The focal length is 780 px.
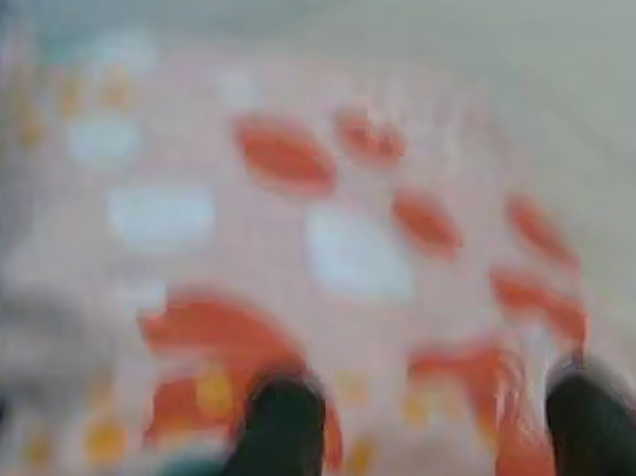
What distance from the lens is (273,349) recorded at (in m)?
0.237

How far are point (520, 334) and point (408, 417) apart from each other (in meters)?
0.114

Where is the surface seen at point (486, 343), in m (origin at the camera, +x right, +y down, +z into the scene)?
(0.062, 0.039, 0.280)

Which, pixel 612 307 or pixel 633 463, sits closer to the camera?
pixel 633 463

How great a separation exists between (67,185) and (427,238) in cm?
15.2

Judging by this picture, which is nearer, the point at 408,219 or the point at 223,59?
the point at 408,219

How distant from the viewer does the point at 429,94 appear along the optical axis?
494 millimetres

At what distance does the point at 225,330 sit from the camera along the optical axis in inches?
9.48

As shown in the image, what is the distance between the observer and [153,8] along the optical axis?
31.74 inches

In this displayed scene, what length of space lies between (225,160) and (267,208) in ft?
0.137

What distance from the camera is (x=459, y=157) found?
430 millimetres

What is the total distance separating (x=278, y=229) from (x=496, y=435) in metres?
0.124

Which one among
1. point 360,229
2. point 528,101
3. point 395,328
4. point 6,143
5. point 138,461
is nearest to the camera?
point 138,461

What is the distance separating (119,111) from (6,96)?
86mm

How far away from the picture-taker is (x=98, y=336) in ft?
0.774

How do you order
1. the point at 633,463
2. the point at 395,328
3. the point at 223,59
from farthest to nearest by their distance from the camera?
the point at 223,59 > the point at 395,328 > the point at 633,463

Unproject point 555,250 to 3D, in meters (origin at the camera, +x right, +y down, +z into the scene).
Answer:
(0.122, 0.006, 0.393)

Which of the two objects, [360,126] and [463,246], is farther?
[360,126]

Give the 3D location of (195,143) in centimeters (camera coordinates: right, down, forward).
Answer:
(-5.4, -4.2, 35.6)

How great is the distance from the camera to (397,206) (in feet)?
1.161

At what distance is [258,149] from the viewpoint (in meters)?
0.361

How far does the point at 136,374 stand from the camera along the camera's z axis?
203 mm
